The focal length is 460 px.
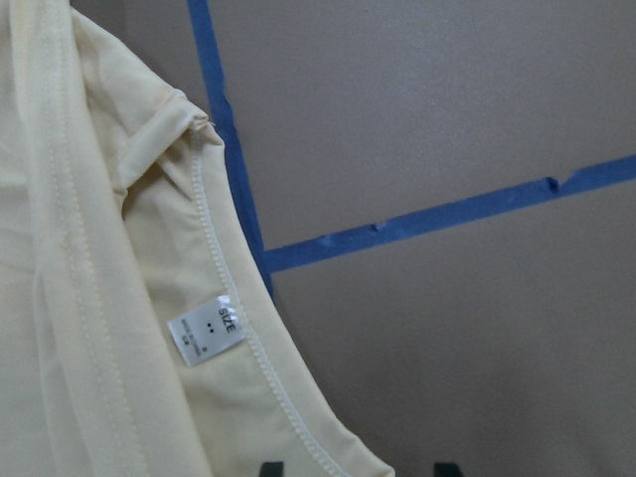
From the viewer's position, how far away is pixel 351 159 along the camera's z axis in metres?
0.201

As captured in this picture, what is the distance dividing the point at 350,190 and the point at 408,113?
0.044 m

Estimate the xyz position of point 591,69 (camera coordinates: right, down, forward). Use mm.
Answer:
(119, -73, 200)

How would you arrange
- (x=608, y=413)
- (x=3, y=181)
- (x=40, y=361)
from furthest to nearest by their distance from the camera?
(x=3, y=181) → (x=40, y=361) → (x=608, y=413)

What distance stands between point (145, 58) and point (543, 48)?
0.613 ft

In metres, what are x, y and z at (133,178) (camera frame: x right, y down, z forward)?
(-0.084, -0.027, 0.209)

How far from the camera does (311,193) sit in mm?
199

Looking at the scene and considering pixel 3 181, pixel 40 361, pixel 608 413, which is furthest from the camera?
pixel 3 181

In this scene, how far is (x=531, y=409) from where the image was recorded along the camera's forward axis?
0.166m

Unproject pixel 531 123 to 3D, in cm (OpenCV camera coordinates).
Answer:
(9.1, -4.9, 19.7)

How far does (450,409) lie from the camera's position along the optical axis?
0.554 feet

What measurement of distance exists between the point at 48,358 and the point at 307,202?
12.5 cm

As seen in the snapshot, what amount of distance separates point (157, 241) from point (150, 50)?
0.326 feet

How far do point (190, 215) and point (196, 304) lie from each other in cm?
4.0

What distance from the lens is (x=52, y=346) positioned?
0.190m

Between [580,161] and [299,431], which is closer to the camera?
[299,431]

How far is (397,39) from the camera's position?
8.43 inches

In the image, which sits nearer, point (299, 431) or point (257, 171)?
point (299, 431)

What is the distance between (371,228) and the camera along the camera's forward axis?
193mm

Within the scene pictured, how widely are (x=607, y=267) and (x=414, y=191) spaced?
0.080 meters

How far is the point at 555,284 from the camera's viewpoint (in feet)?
0.588

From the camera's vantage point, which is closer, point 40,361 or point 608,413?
point 608,413

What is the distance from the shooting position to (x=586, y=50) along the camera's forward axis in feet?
0.664
